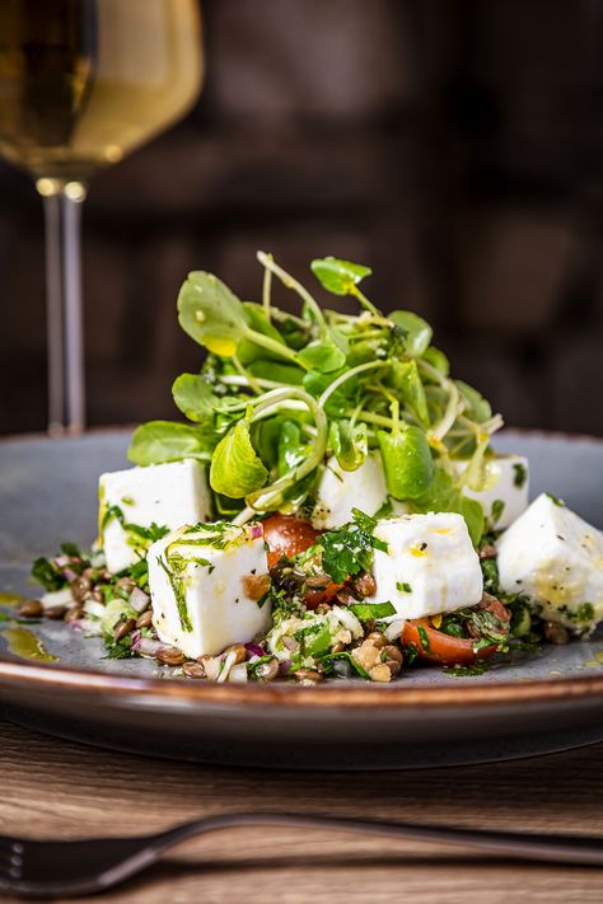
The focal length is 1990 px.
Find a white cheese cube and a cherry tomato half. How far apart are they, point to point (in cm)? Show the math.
White cheese cube: pixel (209, 588), depth ≈ 40.8 cm
Cherry tomato half: pixel (293, 544), depth ≈ 44.6 cm
Gap across the image ≈ 1.9 cm
Depth gap = 44.6 - 40.8 = 3.8 cm
Total distance = √(gap across the image² + depth gap²) = √(1.9² + 3.8²) = 4.2 cm
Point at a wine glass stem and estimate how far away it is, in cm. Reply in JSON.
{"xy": [65, 304], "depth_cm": 67.7}
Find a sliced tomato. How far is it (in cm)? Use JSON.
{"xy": [442, 645], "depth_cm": 41.4}
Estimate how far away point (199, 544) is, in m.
0.41
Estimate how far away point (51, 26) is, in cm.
56.8
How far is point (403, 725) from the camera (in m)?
0.35
